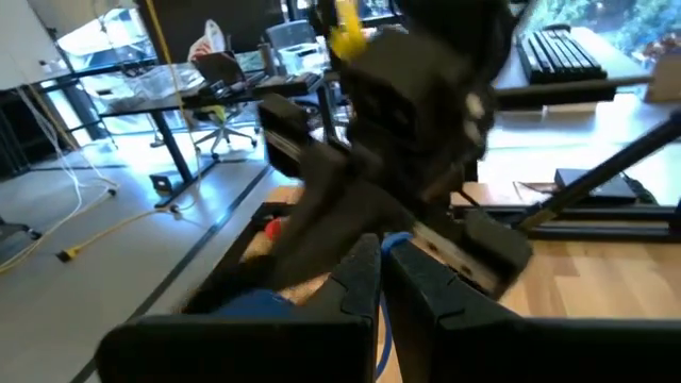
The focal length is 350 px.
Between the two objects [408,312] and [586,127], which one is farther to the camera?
[586,127]

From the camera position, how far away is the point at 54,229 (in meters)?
2.768

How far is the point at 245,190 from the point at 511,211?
2441 mm

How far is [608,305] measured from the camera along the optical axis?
1.450 feet

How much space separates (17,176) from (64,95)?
3.663 feet

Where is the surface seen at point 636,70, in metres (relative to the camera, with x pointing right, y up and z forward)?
(0.663, 0.281, 0.770)

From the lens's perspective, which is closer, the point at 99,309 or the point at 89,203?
the point at 99,309

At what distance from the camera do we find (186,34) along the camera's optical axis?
3.293 m

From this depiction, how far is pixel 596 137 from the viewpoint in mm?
2332

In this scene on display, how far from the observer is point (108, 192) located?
3.242 metres

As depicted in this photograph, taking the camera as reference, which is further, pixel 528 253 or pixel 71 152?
pixel 71 152

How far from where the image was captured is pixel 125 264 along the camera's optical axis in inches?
86.51

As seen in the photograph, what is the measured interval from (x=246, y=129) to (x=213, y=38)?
908 mm

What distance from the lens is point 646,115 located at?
248.3 cm

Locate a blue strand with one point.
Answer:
(394, 238)

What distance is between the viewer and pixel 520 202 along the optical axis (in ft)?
2.100

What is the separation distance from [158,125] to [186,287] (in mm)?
1437

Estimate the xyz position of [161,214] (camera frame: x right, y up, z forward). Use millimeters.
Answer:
(-1438, -153, 2698)
